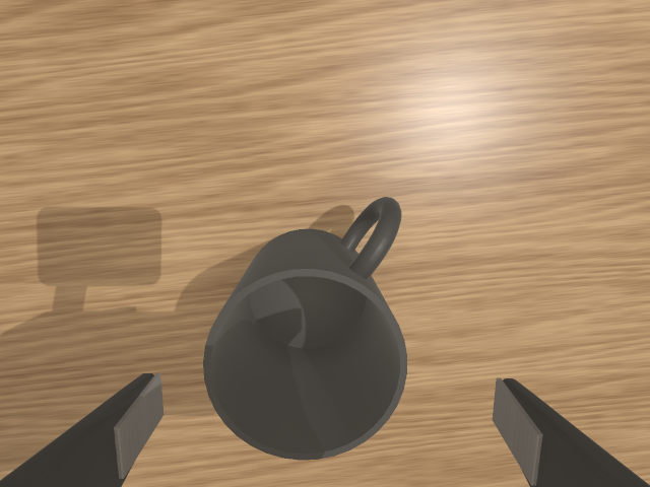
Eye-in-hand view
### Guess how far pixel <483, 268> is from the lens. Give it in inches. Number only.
11.5

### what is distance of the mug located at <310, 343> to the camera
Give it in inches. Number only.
11.5

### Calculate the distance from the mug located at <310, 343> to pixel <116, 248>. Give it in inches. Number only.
5.5

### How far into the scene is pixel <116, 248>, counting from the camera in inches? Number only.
11.1

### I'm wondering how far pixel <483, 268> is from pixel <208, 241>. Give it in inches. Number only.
7.1

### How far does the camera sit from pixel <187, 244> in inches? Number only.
11.1

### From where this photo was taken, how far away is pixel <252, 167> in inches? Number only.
10.9

